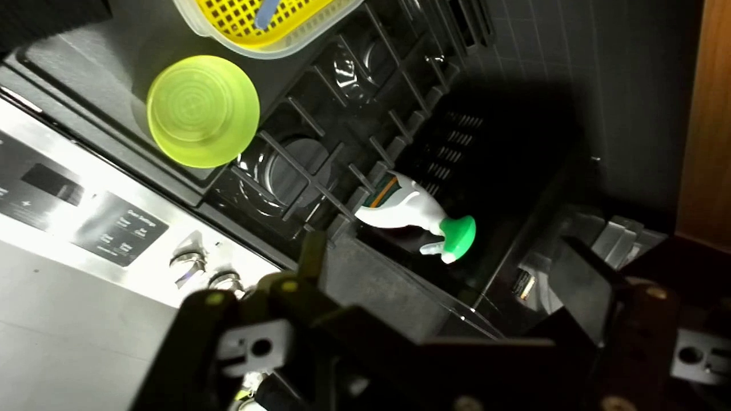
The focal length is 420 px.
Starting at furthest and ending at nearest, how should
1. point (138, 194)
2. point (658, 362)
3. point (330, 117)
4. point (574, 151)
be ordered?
point (574, 151)
point (330, 117)
point (138, 194)
point (658, 362)

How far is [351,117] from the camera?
2.213 ft

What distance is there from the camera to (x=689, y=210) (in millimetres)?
405

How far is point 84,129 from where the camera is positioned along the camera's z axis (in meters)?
0.420

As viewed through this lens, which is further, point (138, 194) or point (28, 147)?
point (138, 194)

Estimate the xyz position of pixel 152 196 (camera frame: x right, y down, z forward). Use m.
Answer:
(-0.257, -0.011, 0.502)

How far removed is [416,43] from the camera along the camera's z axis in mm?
699

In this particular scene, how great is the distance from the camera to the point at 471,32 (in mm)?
736

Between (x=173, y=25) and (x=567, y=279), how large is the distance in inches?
17.45

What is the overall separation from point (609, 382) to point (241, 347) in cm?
8.3

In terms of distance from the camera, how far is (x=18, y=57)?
36.5 cm

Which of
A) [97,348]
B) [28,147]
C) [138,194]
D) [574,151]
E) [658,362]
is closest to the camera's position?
[658,362]

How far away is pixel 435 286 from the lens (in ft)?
2.403

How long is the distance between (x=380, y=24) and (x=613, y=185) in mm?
658

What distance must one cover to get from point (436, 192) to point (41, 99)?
1.978 ft

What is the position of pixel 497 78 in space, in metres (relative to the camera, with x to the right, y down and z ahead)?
(0.270, -0.261, 0.861)

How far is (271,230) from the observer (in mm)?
666

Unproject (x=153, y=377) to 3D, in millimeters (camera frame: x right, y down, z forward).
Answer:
(-41, 34, 82)

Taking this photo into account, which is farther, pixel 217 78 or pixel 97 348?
pixel 97 348

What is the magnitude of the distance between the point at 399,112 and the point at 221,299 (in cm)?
67.3

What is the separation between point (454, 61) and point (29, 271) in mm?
1421

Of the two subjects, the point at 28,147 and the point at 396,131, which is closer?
the point at 28,147

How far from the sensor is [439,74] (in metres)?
0.753
